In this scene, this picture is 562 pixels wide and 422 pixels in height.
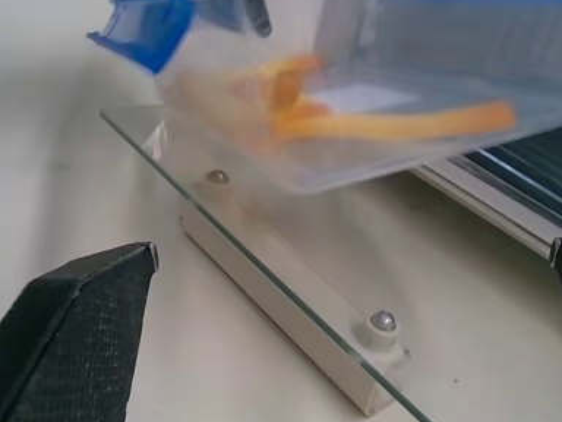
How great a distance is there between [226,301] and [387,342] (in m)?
0.072

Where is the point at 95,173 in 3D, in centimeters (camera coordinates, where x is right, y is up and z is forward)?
(-9.6, 1.9, 31.1)

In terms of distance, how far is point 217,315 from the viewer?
231 mm

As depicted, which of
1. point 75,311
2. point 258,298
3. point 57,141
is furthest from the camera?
point 57,141

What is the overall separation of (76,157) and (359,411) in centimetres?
20.8

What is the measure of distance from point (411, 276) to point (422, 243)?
0.031 m

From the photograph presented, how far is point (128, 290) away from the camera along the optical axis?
9.1 centimetres

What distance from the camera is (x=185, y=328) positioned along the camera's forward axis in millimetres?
223

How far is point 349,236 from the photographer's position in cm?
29.3

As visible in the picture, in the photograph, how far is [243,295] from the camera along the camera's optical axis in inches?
9.63

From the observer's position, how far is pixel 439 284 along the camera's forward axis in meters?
0.267

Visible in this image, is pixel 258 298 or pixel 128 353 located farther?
pixel 258 298

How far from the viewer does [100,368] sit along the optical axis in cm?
7.8

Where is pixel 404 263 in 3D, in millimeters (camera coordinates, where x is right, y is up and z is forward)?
(61, -25, 279)

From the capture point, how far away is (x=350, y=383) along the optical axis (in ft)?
0.664

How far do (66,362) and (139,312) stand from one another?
0.027m

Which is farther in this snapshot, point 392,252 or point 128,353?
point 392,252
